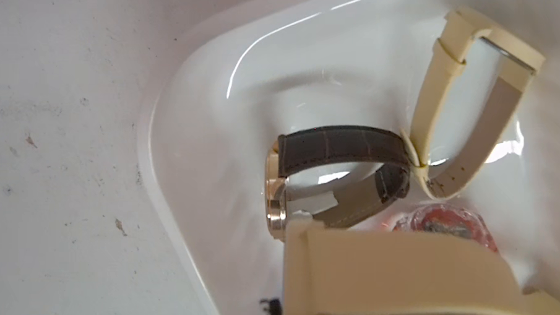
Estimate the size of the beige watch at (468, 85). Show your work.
True size: about 6.8 cm
Endpoints: (417, 175), (502, 27)
Apparent size = sqrt((502 - 417)^2 + (175 - 27)^2) = 171 px
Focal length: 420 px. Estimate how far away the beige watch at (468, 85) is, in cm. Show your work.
Depth = focal length * true size / apparent size = 420 * 6.8 / 171 = 16.7 cm
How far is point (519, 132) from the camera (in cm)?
19.7
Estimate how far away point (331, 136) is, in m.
0.17
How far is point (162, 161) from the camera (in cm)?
14.8
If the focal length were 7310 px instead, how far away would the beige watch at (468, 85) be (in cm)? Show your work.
Depth = focal length * true size / apparent size = 7310 * 6.8 / 171 = 290.7 cm
